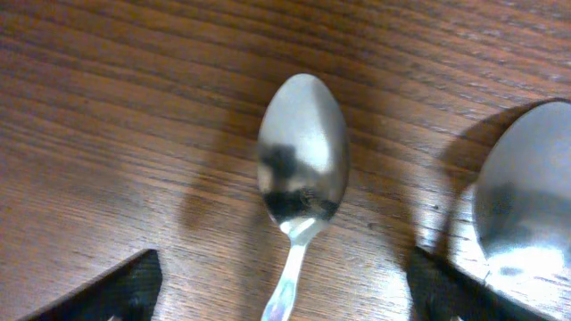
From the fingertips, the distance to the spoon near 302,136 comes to 46 mm.
